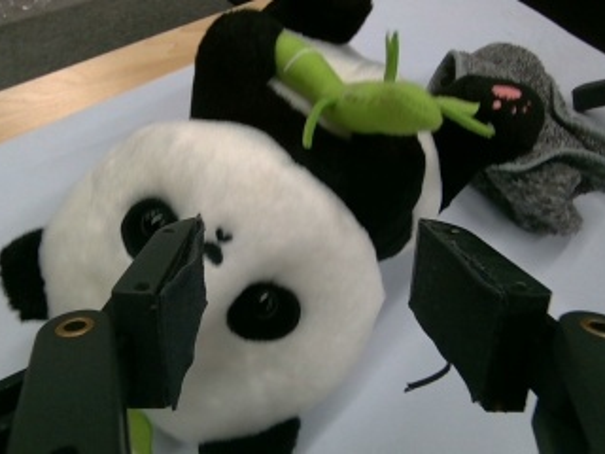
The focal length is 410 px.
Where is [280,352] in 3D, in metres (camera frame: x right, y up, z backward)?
(-0.009, -0.050, -0.162)

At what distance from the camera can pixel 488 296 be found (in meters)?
0.074

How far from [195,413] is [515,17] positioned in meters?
0.518

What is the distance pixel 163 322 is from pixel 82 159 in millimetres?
232

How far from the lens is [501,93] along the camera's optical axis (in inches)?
7.59

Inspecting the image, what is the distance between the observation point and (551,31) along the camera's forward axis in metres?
0.471

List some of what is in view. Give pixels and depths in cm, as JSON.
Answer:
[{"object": "green sprig", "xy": [365, 101], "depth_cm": 15.6}]

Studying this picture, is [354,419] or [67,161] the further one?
[67,161]

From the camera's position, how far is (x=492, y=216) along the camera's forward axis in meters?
0.307

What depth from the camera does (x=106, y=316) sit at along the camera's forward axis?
6.8 centimetres

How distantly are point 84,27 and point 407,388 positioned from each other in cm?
154.3

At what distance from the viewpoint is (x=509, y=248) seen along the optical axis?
0.970ft

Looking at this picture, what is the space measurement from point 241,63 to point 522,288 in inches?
5.78

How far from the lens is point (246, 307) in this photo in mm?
156

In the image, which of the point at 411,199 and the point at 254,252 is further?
the point at 411,199

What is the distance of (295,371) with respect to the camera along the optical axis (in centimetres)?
16.4

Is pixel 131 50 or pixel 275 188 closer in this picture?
pixel 275 188

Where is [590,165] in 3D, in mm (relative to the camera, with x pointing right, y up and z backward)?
(180, 39, -269)
